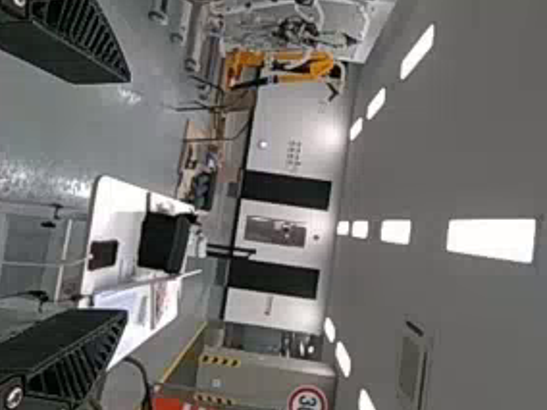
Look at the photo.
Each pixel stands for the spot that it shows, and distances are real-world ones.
Pixel 314,147 and pixel 24,79 sit about 6.92 m from each other.
Pixel 492,220 and pixel 499,143 sit about 0.57 m from each other.
Pixel 293,326 and pixel 214,25 sit about 6.15 m from each other.
Pixel 492,220 sits 2.97 m from the camera.
The camera is separated from pixel 24,79 by 1.83 m.
Relative to the camera, pixel 314,147 is deeper than pixel 214,25 by 3.96 m.
